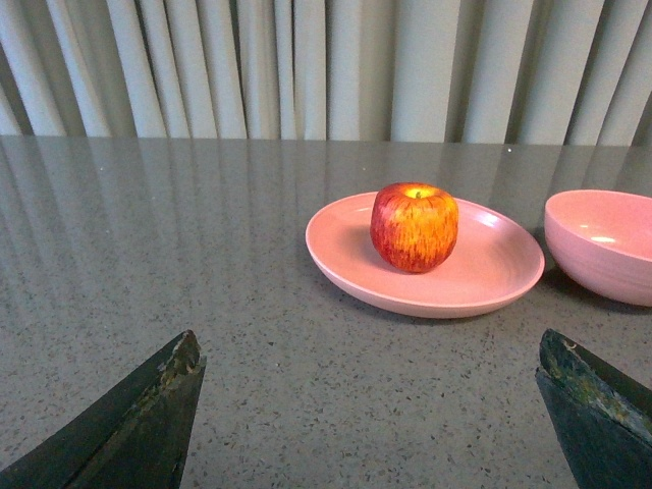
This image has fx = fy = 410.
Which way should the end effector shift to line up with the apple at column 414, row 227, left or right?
Right, judging by the image.

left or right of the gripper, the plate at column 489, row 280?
The answer is right.

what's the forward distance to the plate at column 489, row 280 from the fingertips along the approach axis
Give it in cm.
It's 20 centimeters.

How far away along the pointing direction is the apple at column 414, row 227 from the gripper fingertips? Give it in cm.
Estimated 19 centimeters.

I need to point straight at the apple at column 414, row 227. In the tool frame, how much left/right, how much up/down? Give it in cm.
Move 6 centimeters right and 7 centimeters down.

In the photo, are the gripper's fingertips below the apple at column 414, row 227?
Yes.

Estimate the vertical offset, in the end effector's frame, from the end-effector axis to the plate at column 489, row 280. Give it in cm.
You'd move 12 centimeters down.

